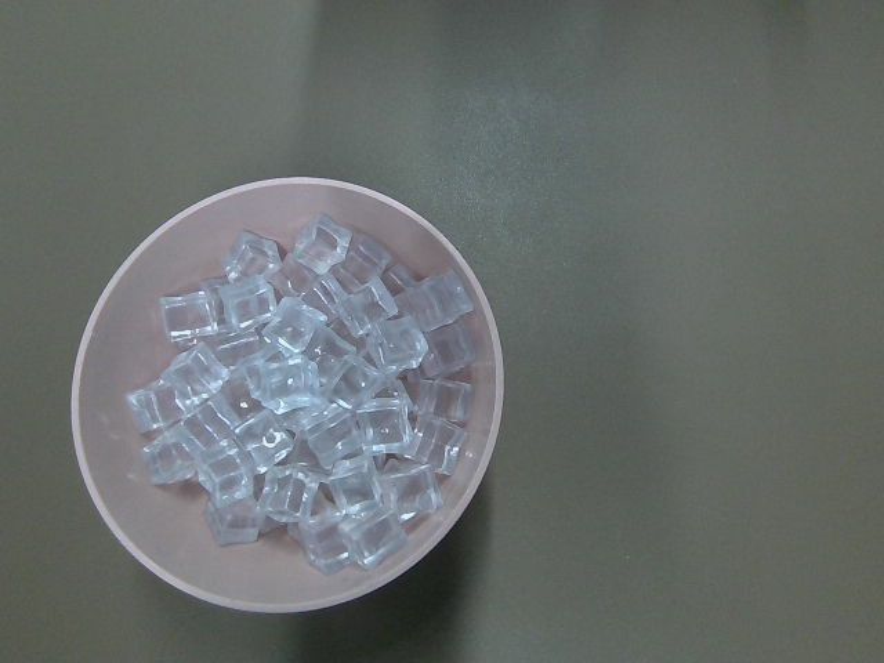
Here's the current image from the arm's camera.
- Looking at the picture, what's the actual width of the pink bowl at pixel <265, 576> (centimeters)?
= 19.8
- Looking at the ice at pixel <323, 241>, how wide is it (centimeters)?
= 2.6
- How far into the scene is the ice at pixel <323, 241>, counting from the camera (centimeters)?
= 34.3
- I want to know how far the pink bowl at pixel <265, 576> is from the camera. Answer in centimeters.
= 30.5
